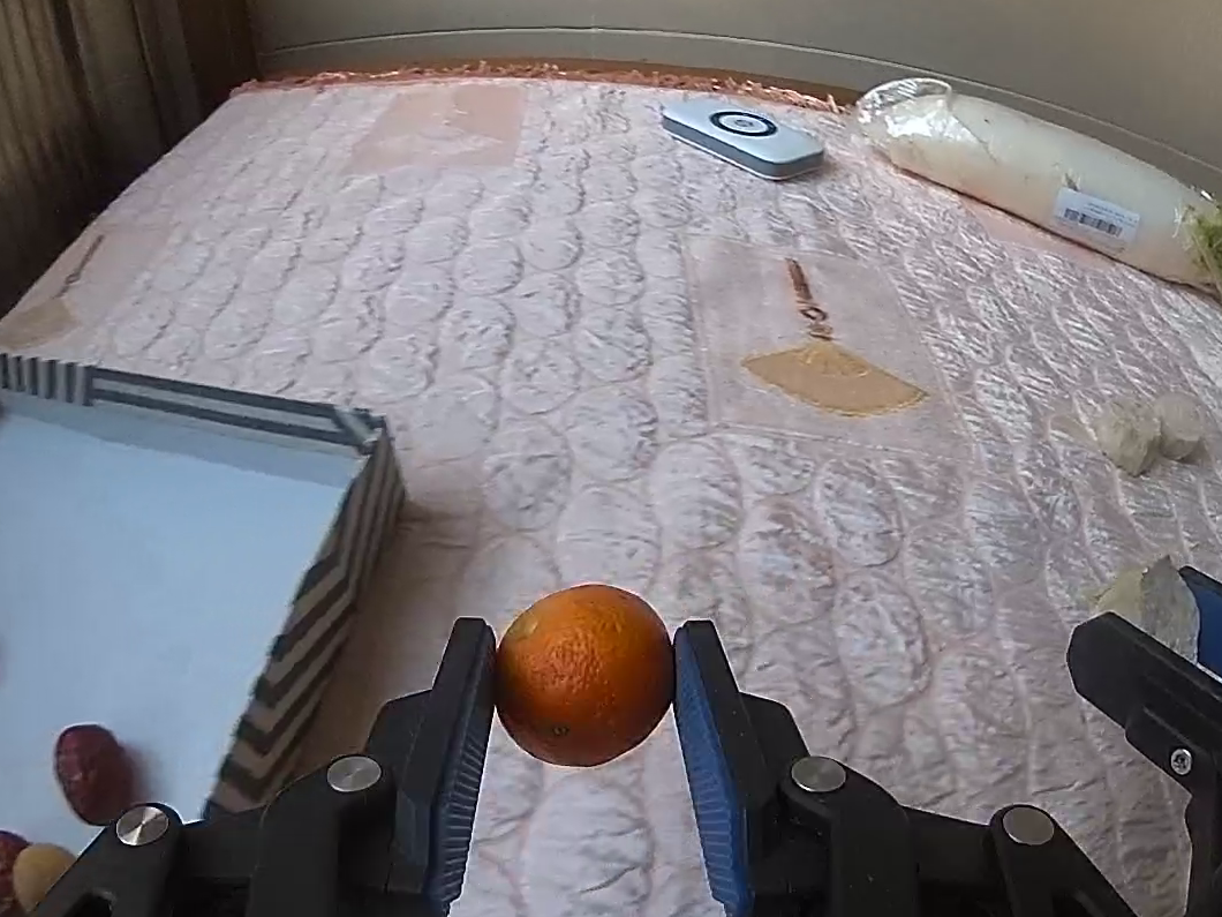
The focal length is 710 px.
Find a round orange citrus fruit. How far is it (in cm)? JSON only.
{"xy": [585, 691], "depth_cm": 11.2}
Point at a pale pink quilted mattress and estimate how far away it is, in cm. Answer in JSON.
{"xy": [590, 322], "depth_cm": 28.3}
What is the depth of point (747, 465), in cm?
23.4
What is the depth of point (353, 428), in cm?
19.8
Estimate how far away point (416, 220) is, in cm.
33.8
